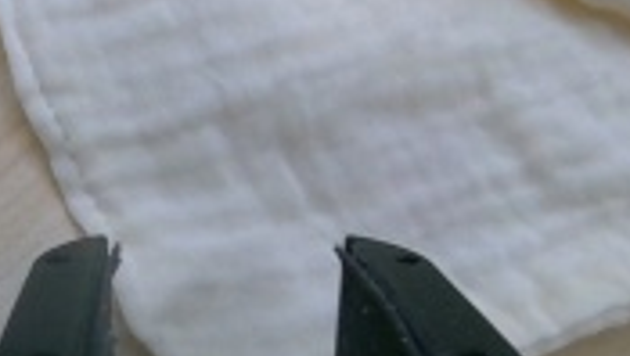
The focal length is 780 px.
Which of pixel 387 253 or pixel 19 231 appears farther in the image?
pixel 19 231

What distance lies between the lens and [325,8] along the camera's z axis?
0.485 feet

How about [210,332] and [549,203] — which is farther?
[549,203]

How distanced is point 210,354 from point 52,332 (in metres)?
0.045

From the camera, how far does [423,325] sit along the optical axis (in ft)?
0.262

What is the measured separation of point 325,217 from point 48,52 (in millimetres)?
59

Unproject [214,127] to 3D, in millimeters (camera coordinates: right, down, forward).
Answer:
(-17, -8, 133)

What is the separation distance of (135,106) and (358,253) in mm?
56

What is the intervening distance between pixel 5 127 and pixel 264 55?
1.85 inches

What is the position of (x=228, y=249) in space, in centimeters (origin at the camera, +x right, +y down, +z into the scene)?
(-1.3, 1.1, 11.5)

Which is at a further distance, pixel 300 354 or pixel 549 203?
pixel 549 203

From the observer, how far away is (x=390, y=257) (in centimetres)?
9.6

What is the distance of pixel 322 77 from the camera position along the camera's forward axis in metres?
0.140

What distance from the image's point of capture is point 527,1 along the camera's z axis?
0.529 feet

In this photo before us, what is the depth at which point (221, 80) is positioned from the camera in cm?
13.6

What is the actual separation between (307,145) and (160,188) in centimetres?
2.5

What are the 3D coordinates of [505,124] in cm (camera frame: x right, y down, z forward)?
(3.2, -0.9, 14.7)

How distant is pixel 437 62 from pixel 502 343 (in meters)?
0.077

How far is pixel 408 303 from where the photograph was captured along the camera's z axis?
0.084 metres

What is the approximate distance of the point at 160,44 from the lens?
0.138 m

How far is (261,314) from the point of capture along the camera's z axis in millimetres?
106
